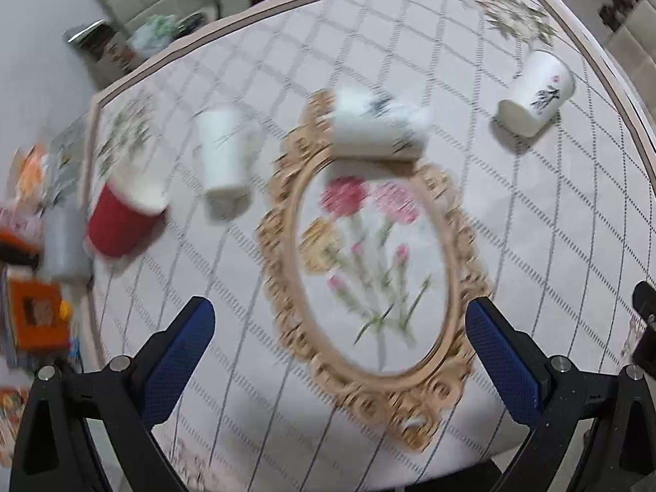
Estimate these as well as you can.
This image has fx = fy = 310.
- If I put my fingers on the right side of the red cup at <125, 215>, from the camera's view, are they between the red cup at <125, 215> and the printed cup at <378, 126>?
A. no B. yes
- B.
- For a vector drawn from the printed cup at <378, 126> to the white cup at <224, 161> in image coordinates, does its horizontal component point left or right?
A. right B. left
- B.
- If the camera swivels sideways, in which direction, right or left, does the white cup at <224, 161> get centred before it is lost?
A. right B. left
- B.
